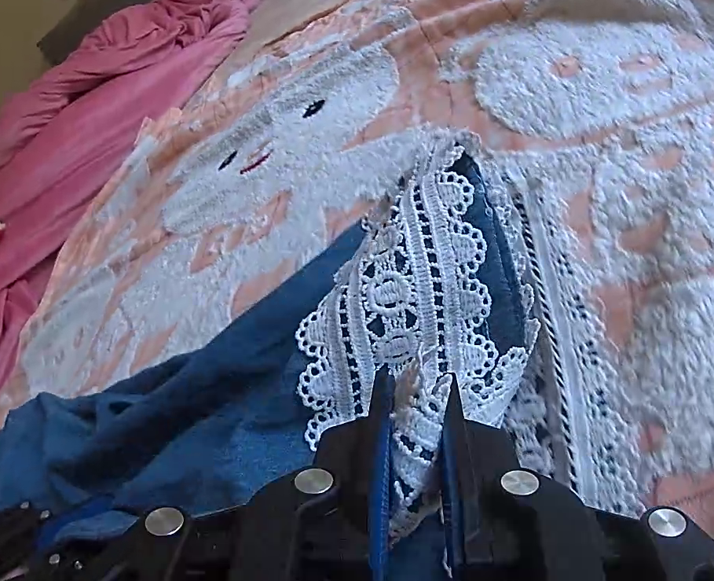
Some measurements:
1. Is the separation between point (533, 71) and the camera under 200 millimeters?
Nope
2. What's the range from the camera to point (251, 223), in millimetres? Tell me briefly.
The camera sees point (251, 223) at a depth of 377 millimeters.
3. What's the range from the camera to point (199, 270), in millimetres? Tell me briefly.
Along the camera's viewing axis, point (199, 270) is 380 millimeters out.
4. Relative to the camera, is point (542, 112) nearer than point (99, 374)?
Yep
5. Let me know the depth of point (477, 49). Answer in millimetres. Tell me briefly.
In this image, the depth of point (477, 49) is roughly 335 millimeters.
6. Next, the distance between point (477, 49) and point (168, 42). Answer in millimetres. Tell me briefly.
Point (477, 49) and point (168, 42) sit about 932 millimeters from each other.
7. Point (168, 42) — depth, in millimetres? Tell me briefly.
The distance from the camera to point (168, 42) is 976 millimeters.
